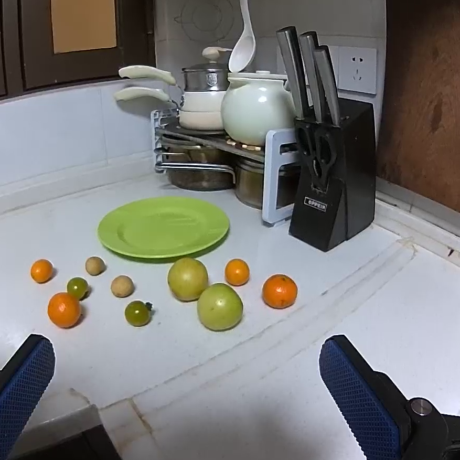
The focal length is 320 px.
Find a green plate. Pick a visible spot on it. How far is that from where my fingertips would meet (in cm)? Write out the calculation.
Where the fingertips would meet: pixel (189, 328), depth ≈ 12.9 cm
Green plate: pixel (157, 228), depth ≈ 55.3 cm
Forward = object depth − fingertip depth = 55.3 − 12.9 = 42.4 cm
Right of the fingertips ≈ -5.1 cm
Down from the fingertips ≈ -5.5 cm
Distance = √(forward² + right² + down²) = √(42.4² + (-5.1)² + (-5.5)²) = 43.1 cm
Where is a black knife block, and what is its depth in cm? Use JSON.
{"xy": [335, 200], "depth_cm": 44.2}
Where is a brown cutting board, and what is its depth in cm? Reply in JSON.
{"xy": [455, 167], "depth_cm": 36.9}
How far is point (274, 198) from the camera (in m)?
0.521
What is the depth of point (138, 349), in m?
0.326
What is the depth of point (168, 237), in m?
0.527
